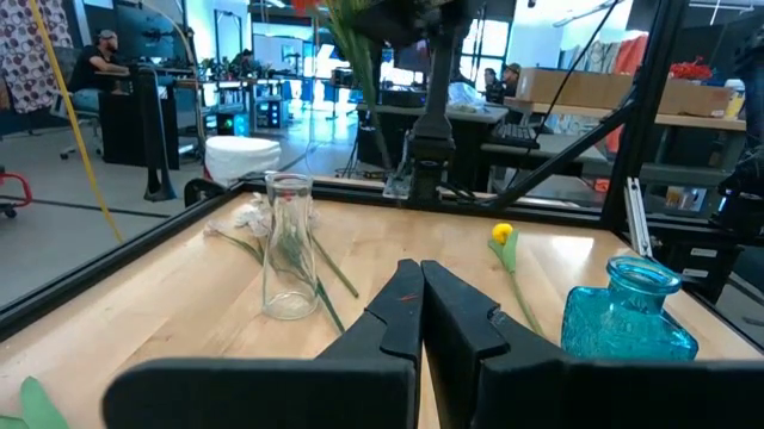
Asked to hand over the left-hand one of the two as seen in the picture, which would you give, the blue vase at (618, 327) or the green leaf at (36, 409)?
The green leaf
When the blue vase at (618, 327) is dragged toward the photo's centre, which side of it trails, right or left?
Right
